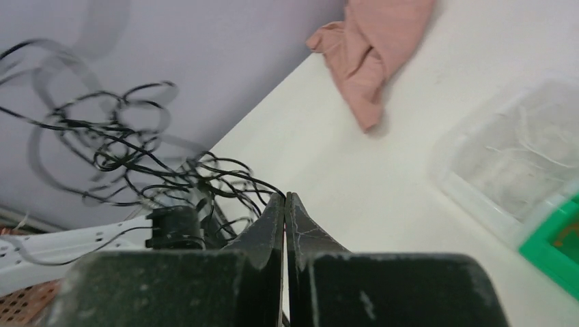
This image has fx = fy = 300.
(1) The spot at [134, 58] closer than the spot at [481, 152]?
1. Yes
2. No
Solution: 2. No
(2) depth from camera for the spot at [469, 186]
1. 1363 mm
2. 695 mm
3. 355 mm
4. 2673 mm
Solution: 3. 355 mm
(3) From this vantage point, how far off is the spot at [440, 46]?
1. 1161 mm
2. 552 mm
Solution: 2. 552 mm
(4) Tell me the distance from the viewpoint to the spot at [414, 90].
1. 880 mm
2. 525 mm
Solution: 2. 525 mm
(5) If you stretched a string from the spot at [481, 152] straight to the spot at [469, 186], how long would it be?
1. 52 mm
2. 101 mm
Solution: 1. 52 mm
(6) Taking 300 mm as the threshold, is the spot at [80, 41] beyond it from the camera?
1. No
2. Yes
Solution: 2. Yes
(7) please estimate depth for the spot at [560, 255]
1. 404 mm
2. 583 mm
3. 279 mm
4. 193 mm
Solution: 3. 279 mm
